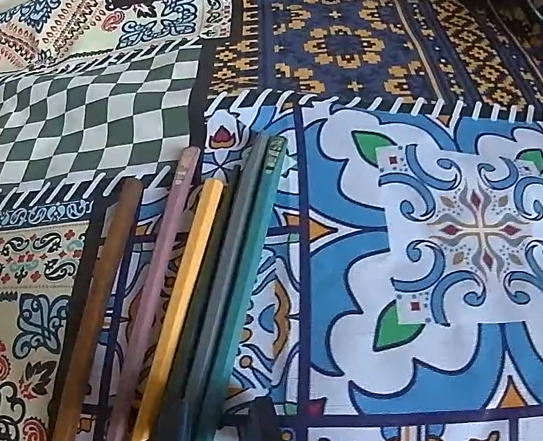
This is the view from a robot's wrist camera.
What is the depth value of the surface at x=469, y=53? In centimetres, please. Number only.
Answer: 20.8
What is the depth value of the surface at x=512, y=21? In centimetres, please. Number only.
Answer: 22.9
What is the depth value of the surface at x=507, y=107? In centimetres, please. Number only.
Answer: 18.3
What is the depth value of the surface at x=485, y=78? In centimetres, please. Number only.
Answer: 19.6
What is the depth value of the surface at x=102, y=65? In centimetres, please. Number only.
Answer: 23.3
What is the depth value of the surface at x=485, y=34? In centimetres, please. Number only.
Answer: 21.9
